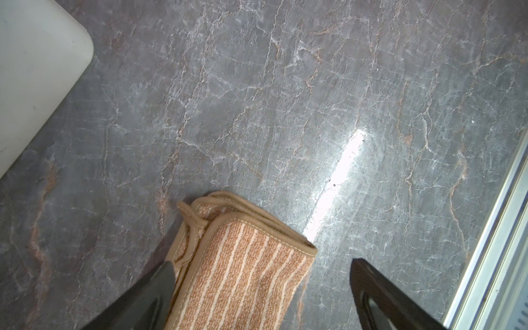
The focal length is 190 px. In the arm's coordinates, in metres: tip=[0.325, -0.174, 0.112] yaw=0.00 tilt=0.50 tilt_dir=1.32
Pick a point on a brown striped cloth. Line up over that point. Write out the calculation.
Brown striped cloth: pixel (241, 259)
Spot straight below the gripper: (251, 223)
Gap right in the image ≈ -0.009 m
Gap up in the image ≈ -0.035 m
Image right, in the arm's axes = (cos(yaw), sin(yaw)) = (cos(0.00), sin(0.00)) = (1.000, 0.000)
Image up, in the arm's axes = (-sin(yaw), cos(yaw)) = (0.000, 1.000)
Move = gap right × image right + gap up × image up = -0.009 × (1.000, 0.000) + (-0.035) × (0.000, 1.000) = (-0.009, -0.035) m
Target = tip + move = (0.325, -0.174) + (-0.009, -0.035) = (0.316, -0.209) m
Length of the move = √((-0.009)² + (-0.035)²) = 0.036 m
Lined up before moving (within 0.02 m)? 0.036 ≥ 0.02, so no
